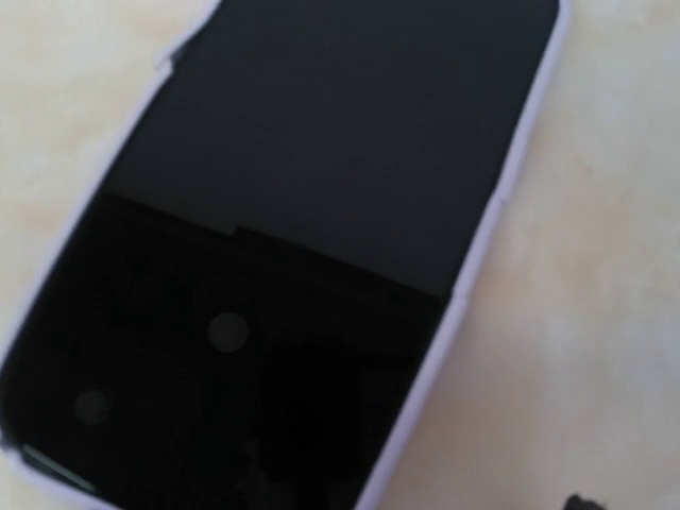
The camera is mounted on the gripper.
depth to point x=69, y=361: 10.0 centimeters
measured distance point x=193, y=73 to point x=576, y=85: 9.2 centimeters
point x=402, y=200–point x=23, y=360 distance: 8.3 centimeters
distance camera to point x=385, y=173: 10.9 centimeters
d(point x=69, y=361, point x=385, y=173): 7.4 centimeters
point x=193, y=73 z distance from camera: 11.5 centimeters
